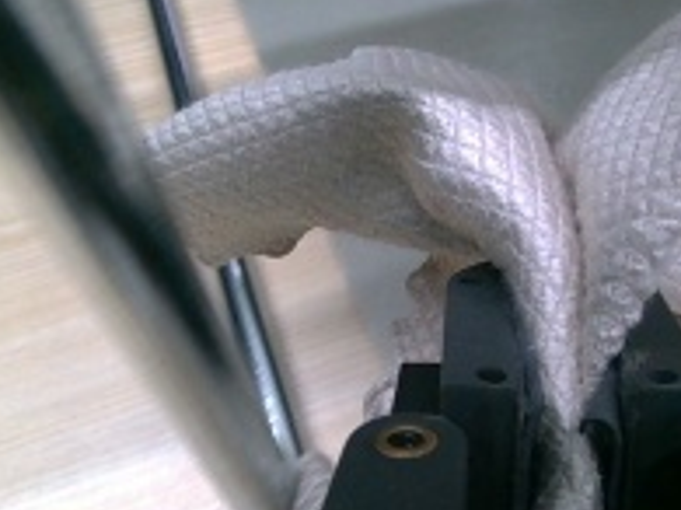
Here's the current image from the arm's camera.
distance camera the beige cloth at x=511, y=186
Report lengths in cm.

9.4 cm

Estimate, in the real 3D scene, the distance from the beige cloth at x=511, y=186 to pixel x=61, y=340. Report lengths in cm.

13.9 cm

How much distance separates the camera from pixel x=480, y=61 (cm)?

24.5 cm

